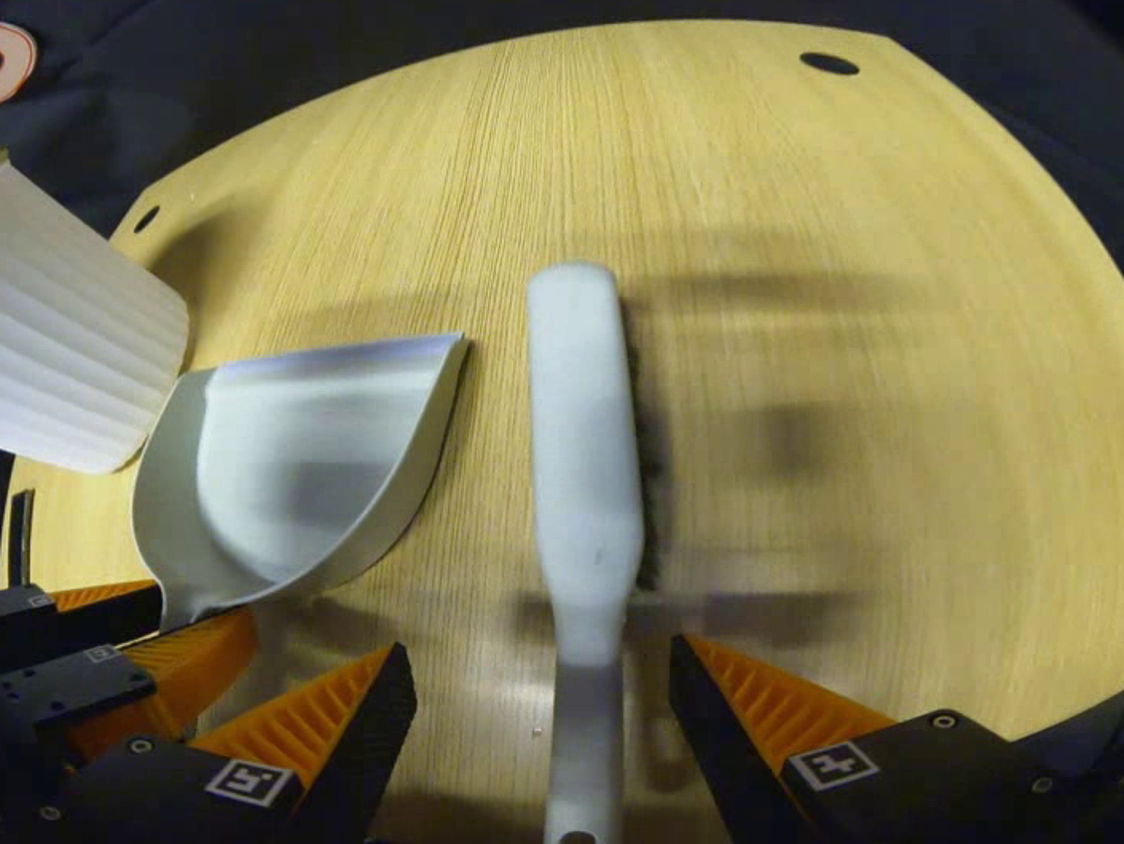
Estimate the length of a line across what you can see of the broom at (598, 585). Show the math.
Real size ≈ 2.8 cm
Edges: (547, 587), (636, 585)
Size in pixels = √((636 − 547)² + (587 − 585)²) = 89 px
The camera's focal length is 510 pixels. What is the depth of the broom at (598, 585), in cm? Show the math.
Distance = focal length × real size ÷ size in pixels = 510 × 2.8 ÷ 89 = 16.0 cm
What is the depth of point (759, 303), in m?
0.204
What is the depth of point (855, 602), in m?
0.153
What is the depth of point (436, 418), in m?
0.219
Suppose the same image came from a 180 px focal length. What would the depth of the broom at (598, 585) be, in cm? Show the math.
Distance = focal length × real size ÷ size in pixels = 180 × 2.8 ÷ 89 = 5.7 cm
